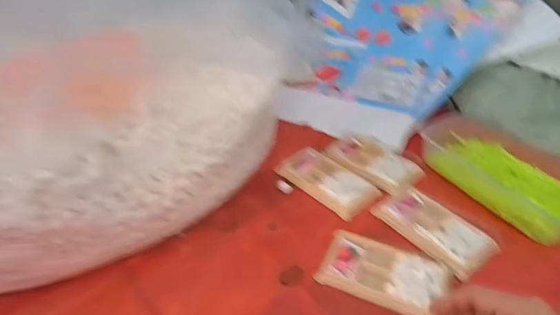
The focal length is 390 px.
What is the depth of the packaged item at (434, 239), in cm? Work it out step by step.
Edges: (392, 195), (484, 264)
Physical size ~ 14.9 cm
Size in the image = sqrt((484 - 392)**2 + (264 - 195)**2) = 115 px
Depth = focal length * physical size / size in the image = 390 * 14.9 / 115 = 50.5 cm
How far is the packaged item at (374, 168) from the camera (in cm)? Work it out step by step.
Edges: (337, 140), (412, 184)
Physical size ~ 13.8 cm
Size in the image = sqrt((412 - 337)**2 + (184 - 140)**2) = 87 px
Depth = focal length * physical size / size in the image = 390 * 13.8 / 87 = 61.9 cm
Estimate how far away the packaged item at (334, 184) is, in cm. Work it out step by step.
Edges: (291, 155), (365, 207)
Physical size ~ 13.5 cm
Size in the image = sqrt((365 - 291)**2 + (207 - 155)**2) = 90 px
Depth = focal length * physical size / size in the image = 390 * 13.5 / 90 = 58.5 cm
